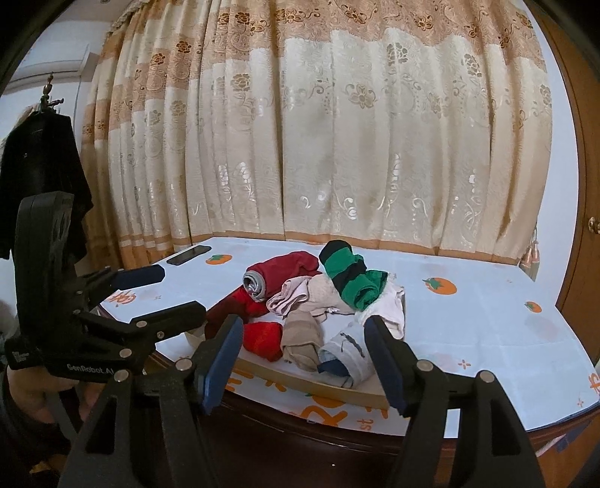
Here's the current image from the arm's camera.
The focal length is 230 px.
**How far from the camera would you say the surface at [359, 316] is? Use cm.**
The estimated depth of the surface at [359, 316] from the camera is 33.6 centimetres.

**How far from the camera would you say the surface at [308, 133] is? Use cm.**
The estimated depth of the surface at [308, 133] from the camera is 62.9 centimetres.

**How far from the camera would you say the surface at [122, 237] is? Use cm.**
The estimated depth of the surface at [122, 237] from the camera is 113.0 centimetres.

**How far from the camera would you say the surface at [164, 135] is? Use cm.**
The estimated depth of the surface at [164, 135] from the camera is 74.1 centimetres.

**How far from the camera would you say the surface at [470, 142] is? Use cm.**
The estimated depth of the surface at [470, 142] from the camera is 44.4 centimetres.

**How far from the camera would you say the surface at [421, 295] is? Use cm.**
The estimated depth of the surface at [421, 295] from the camera is 43.4 centimetres.

